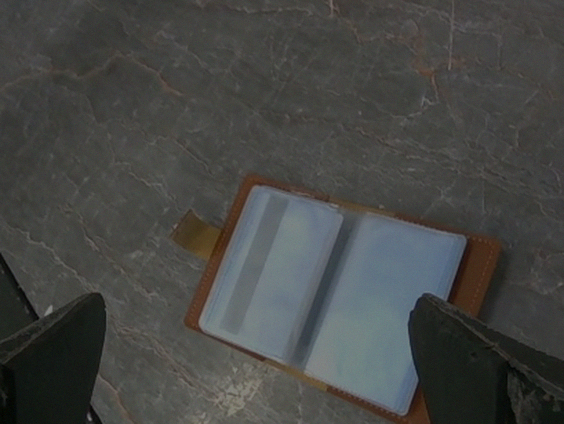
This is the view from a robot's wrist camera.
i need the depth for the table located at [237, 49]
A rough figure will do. 0.39 m
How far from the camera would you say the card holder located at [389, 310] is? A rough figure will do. 0.28 m
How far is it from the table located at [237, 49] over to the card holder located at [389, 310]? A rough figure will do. 0.21 m
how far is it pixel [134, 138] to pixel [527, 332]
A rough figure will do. 0.28 m
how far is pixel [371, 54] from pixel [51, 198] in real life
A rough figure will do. 0.25 m
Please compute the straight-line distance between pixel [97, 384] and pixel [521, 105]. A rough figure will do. 0.31 m
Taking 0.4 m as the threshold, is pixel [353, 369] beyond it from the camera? nope
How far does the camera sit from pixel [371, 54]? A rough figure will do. 0.35 m
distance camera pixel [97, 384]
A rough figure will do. 0.34 m
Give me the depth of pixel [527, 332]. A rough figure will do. 0.27 m
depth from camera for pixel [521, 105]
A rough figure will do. 0.31 m
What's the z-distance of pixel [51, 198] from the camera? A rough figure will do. 0.40 m
